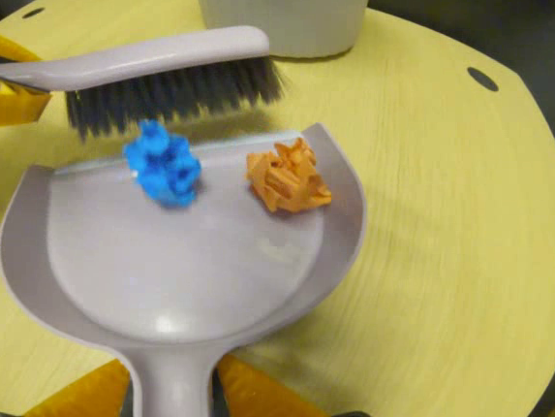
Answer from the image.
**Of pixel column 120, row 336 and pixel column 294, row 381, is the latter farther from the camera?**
yep

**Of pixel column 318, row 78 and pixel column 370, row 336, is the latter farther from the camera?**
nope

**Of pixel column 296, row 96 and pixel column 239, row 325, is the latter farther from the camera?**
nope

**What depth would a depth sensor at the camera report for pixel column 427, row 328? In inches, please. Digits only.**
8.0

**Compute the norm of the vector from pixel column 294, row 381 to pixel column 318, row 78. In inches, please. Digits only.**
12.6

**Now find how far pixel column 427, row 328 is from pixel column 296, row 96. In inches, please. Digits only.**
10.3

